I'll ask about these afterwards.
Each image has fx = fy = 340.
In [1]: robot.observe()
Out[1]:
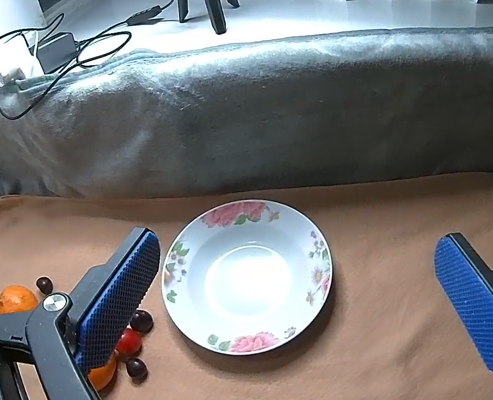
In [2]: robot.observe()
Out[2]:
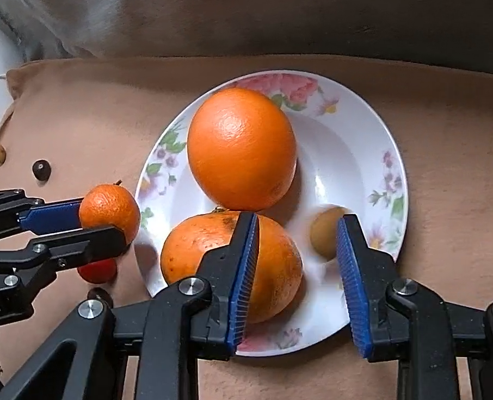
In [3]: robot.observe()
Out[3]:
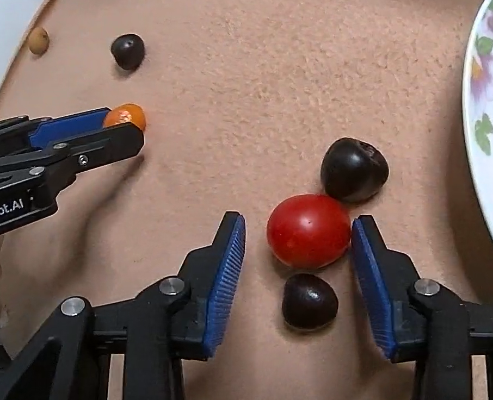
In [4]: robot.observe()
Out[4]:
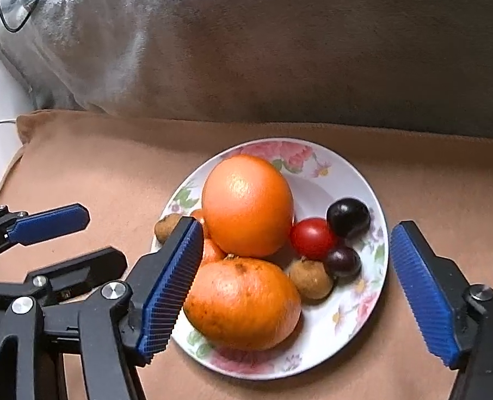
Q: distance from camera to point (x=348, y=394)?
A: 19.0 centimetres
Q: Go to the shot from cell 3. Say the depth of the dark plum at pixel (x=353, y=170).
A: 11.8 centimetres
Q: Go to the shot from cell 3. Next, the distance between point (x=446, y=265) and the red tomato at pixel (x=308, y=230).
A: 5.9 centimetres
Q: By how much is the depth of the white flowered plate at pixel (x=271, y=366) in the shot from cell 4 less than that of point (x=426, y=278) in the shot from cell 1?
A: 11.5 centimetres
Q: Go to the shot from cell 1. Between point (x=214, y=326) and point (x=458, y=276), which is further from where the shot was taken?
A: Point (x=214, y=326)
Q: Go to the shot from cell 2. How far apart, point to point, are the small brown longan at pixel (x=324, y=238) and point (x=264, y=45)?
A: 14.2 centimetres
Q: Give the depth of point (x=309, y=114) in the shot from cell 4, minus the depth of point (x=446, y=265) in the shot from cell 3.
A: 13.9 centimetres
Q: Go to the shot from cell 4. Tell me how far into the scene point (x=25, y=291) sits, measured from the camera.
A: 12.2 centimetres
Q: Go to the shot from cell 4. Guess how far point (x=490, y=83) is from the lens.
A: 15.5 centimetres
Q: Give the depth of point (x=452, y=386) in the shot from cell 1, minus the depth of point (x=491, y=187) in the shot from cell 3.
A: 14.7 centimetres
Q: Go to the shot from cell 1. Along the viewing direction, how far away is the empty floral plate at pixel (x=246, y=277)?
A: 36.4 centimetres
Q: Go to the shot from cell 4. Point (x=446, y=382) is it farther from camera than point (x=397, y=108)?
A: No
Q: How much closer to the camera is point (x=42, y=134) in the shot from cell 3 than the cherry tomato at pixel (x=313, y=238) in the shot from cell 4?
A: 4.3 centimetres
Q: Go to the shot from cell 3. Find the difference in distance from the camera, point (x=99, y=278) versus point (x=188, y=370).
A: 3.4 centimetres
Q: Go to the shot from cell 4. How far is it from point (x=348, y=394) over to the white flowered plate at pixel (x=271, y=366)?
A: 5.5 centimetres
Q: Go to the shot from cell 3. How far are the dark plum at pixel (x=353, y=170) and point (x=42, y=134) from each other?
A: 17.3 centimetres
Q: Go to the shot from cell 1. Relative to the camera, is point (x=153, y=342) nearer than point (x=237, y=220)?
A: Yes
